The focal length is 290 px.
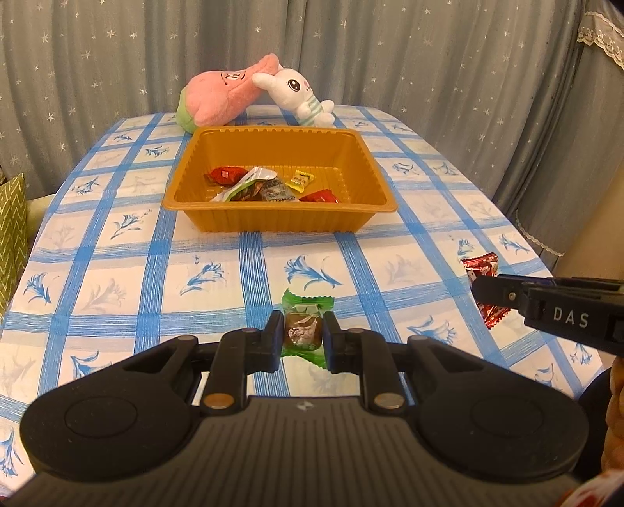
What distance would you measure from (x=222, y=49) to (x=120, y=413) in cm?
91.4

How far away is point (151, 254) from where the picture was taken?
0.319 m

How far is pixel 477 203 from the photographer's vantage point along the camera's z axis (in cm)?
47.5

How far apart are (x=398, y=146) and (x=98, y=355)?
0.654 m

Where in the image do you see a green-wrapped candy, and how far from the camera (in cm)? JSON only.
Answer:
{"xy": [304, 330], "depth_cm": 13.8}

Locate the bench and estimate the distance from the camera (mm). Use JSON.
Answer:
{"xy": [117, 250], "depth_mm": 317}

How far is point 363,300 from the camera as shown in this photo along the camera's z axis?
30.4 centimetres

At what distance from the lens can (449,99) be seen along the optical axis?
0.918 meters

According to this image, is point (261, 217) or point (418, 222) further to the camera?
point (418, 222)

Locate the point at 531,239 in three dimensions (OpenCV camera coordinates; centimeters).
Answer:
(107.7, -3.4, 107.2)

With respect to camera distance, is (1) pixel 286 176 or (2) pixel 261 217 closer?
(2) pixel 261 217

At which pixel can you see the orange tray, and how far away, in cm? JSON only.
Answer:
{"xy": [281, 218], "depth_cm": 34.1}

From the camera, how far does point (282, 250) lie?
0.347 m

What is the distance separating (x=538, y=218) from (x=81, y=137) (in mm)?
1838

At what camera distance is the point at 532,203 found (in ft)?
3.542

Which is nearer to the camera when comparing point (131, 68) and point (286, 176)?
point (286, 176)

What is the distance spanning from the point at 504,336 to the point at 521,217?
127.3 centimetres

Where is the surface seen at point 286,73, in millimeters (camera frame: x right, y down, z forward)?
(-37, -355, 521)

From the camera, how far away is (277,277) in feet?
1.042

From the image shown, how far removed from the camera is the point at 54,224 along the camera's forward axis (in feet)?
1.085
